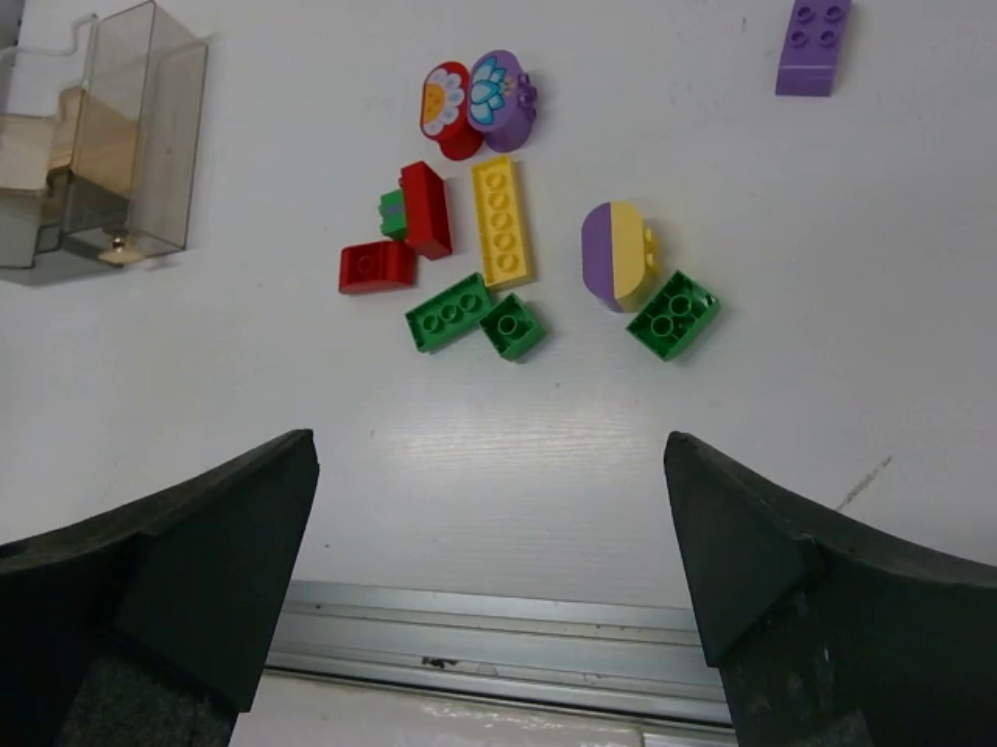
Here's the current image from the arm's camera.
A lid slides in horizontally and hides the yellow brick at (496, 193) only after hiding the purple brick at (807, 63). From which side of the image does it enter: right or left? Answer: right
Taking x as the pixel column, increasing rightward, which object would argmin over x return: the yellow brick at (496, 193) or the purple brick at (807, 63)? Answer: the yellow brick
